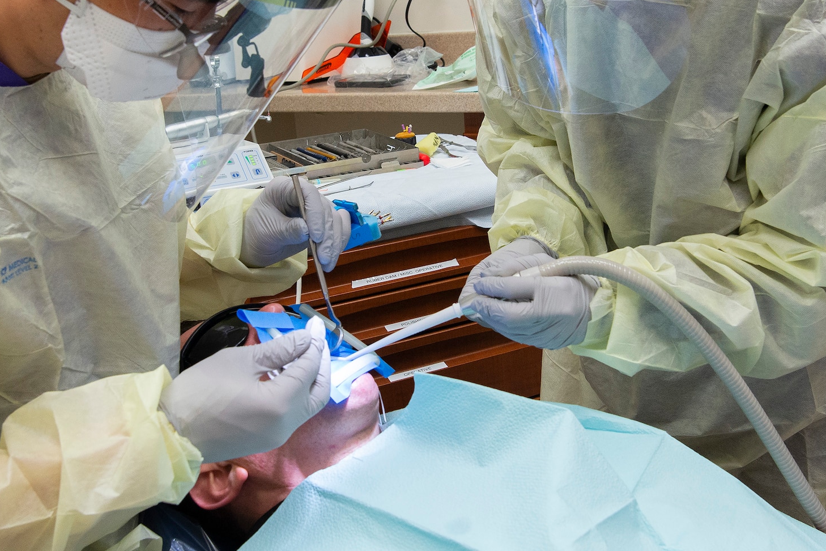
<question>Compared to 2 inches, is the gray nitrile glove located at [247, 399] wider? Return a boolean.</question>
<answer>True</answer>
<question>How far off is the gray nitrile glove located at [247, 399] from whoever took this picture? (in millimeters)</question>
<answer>881 millimeters.</answer>
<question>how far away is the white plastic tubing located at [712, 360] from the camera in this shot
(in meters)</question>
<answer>0.925 meters.</answer>
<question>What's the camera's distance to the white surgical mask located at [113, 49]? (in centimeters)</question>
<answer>83.4 centimeters.</answer>
